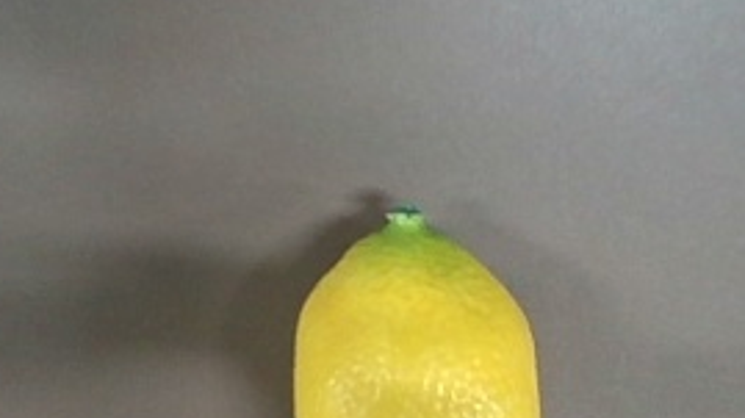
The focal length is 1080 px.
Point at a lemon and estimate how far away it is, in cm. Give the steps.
Location: (414, 347)
Endpoints: (294, 401), (538, 401)
Apparent span = 538 − 294 = 244 px
Real span ≈ 5.4 cm
Distance = focal length × real span / apparent span = 1080 × 5.4 / 244 = 23.9 cm
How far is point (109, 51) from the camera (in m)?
0.27
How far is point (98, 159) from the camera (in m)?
0.28
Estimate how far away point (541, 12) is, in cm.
26.7
